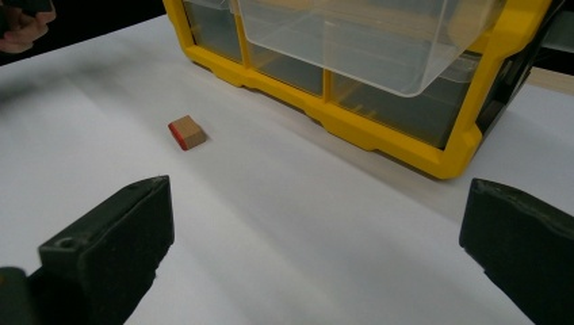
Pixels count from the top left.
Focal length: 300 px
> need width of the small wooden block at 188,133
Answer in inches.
about 1.1 inches
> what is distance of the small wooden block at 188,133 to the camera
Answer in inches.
about 11.6 inches
